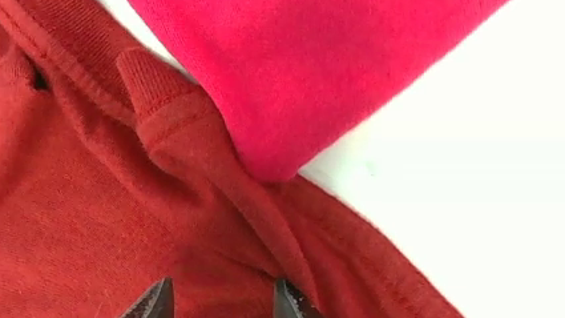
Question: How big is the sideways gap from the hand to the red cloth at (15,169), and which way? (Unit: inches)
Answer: My estimate is 2.8 in left.

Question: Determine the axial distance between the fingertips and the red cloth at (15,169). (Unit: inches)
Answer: Still 1.9 in.

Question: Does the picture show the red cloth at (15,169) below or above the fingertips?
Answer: The red cloth at (15,169) appears above the fingertips in the picture.

